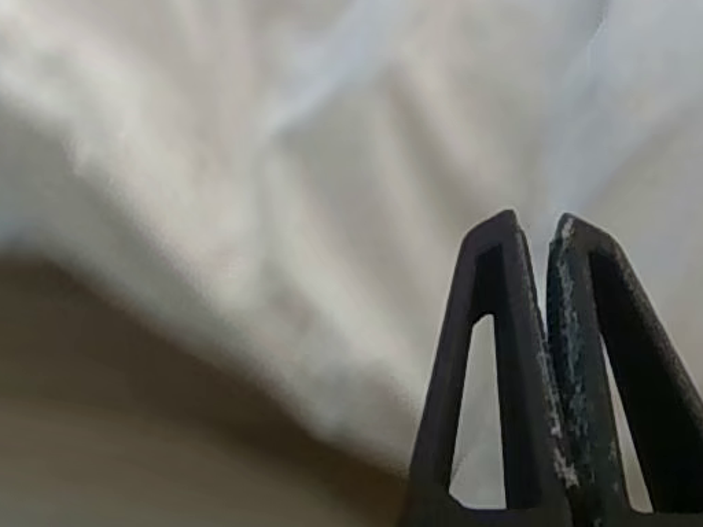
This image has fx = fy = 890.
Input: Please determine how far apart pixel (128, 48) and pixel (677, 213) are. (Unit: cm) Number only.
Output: 26.5
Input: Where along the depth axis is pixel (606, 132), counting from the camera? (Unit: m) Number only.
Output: 0.361
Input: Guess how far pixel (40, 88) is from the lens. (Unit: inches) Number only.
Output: 15.7
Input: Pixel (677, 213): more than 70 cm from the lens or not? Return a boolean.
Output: false
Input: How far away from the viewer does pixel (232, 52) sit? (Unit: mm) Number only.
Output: 439
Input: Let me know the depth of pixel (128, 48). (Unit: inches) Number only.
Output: 17.3
